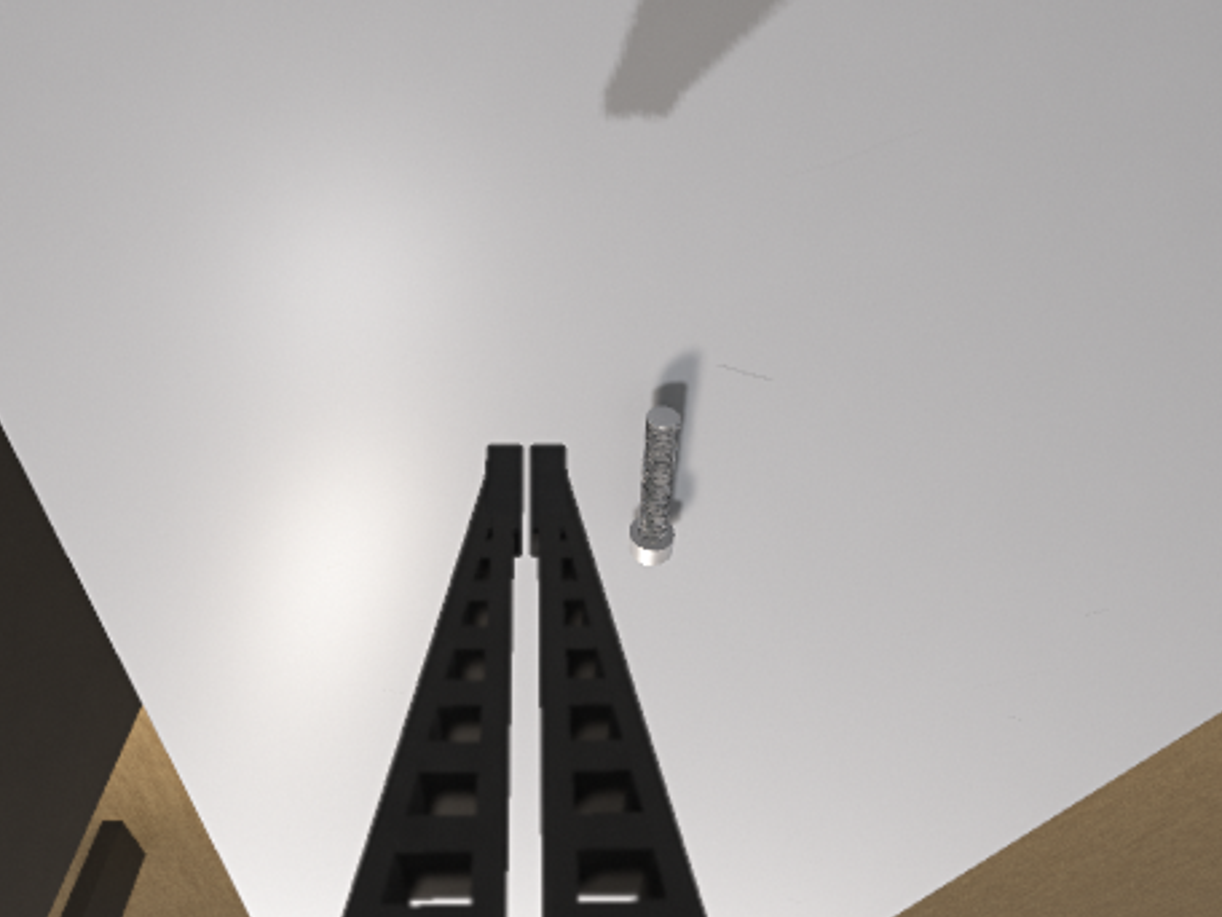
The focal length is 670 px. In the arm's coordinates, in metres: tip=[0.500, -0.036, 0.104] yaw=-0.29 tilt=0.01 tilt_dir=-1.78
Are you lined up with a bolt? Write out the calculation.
Bolt: pixel (655, 489)
Going straight down, the gripper lands at: (526, 268)
Error right in the picture ≈ 0.041 m
Error up in the picture ≈ -0.071 m
Picture right, in the arm's axes = (cos(yaw), sin(yaw)) = (cos(-0.29), sin(-0.29)) = (0.958, -0.286)
Picture up, in the arm's axes = (-sin(yaw), cos(yaw)) = (0.286, 0.958)
Move = error right × picture right + error up × picture up = 0.041 × (0.958, -0.286) + (-0.071) × (0.286, 0.958) = (0.019, -0.080) m
Target = tip + move = (0.500, -0.036) + (0.019, -0.080) = (0.519, -0.116) m
Length of the move = √(0.019² + (-0.080)²) = 0.082 m
Lined up (within 0.02 m)? 0.082 ≥ 0.02, so no
